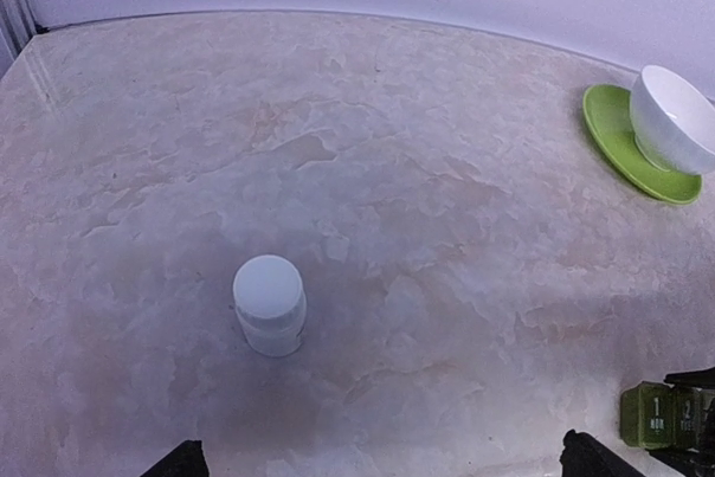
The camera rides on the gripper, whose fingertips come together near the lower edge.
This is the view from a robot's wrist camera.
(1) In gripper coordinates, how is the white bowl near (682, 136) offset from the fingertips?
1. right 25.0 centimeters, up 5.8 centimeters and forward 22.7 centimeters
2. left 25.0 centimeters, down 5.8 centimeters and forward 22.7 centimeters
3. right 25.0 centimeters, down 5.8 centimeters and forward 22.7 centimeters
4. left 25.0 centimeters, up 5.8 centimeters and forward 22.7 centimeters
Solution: 1
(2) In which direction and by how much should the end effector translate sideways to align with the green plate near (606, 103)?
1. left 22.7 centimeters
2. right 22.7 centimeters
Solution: 2
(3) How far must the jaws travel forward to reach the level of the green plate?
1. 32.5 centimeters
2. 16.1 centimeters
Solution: 1
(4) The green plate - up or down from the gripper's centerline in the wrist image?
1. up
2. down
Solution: 1
